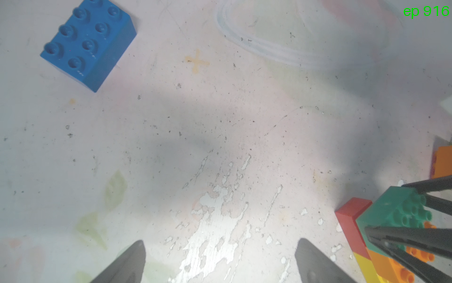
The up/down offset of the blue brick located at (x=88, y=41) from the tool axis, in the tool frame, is 4 in up.
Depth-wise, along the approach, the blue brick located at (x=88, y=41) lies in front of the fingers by 3 in.
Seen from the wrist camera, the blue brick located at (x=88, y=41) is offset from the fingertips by 4 in left.
